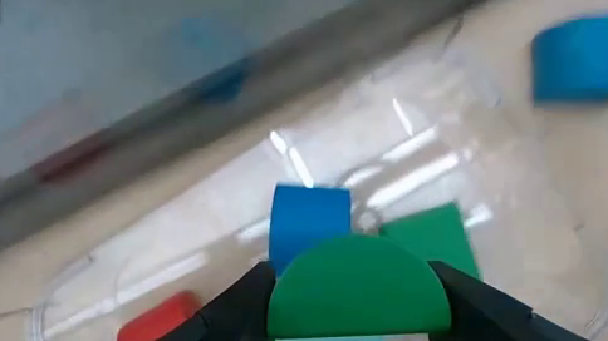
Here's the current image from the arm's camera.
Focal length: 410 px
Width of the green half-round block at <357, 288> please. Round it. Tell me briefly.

roughly 2 cm

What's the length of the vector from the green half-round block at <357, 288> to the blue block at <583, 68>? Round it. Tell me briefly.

That's roughly 15 cm.

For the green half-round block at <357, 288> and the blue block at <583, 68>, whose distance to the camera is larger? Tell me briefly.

The blue block is farther.

